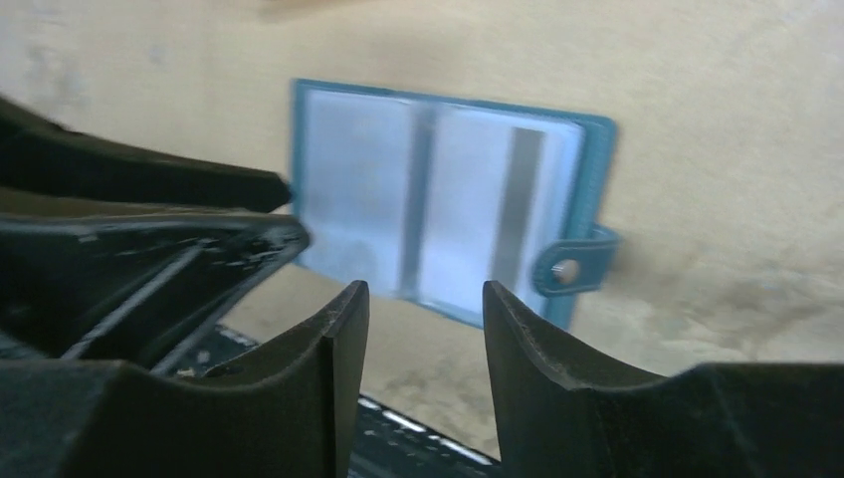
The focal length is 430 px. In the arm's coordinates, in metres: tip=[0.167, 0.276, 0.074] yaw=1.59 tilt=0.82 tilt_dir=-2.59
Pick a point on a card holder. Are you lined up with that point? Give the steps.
Card holder: at (449, 184)
Where the gripper would land if lowered vertically: (483, 258)
Error right in the picture ≈ -0.016 m
Error up in the picture ≈ 0.032 m
Picture right, in the arm's axes = (cos(yaw), sin(yaw)) = (cos(1.59), sin(1.59)) = (-0.019, 1.000)
Picture up, in the arm's axes = (-sin(yaw), cos(yaw)) = (-1.000, -0.019)
Move = error right × picture right + error up × picture up = -0.016 × (-0.019, 1.000) + 0.032 × (-1.000, -0.019) = (-0.032, -0.017) m
New position = tip + move = (0.167, 0.276) + (-0.032, -0.017) = (0.135, 0.259) m
Distance to move = √((-0.032)² + (-0.017)²) = 0.036 m
Lined up (within 0.02 m)? 0.036 ≥ 0.02, so no
